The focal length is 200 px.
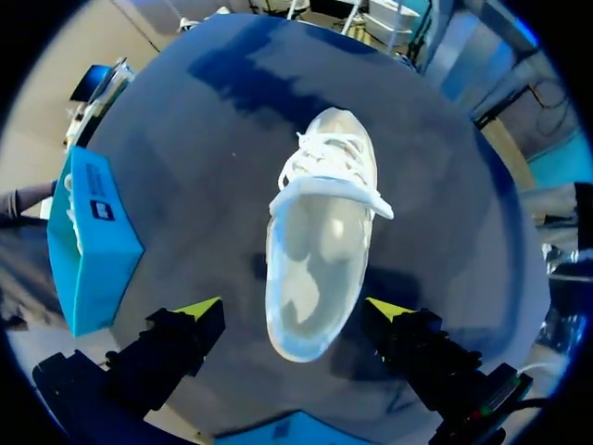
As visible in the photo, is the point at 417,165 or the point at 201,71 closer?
the point at 417,165

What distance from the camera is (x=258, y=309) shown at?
25.6 centimetres

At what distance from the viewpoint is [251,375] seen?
24.8cm

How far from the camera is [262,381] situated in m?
0.24

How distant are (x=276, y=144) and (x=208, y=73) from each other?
0.945 feet

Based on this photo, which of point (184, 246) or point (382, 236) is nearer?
point (382, 236)

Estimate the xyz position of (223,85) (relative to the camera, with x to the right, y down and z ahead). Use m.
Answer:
(-0.143, -0.285, 0.301)

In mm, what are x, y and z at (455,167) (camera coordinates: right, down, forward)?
(271, -101, 236)

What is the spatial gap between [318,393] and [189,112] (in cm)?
56.6

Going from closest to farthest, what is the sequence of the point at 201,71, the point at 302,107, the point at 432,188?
the point at 432,188
the point at 302,107
the point at 201,71

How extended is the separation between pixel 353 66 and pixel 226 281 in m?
0.44

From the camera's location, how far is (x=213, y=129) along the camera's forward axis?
0.955ft

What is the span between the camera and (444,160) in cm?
24.0

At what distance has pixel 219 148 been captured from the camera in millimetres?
285

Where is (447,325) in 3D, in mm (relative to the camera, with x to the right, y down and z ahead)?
(252, 163, 218)

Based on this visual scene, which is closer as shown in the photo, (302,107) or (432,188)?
(432,188)

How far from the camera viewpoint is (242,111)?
0.943 feet

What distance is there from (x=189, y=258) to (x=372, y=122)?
358mm

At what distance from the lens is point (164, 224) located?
0.29 m

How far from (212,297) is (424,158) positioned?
393mm

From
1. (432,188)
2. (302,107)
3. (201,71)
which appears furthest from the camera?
(201,71)

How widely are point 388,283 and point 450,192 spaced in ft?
0.58

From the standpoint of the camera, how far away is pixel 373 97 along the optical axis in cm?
26.2
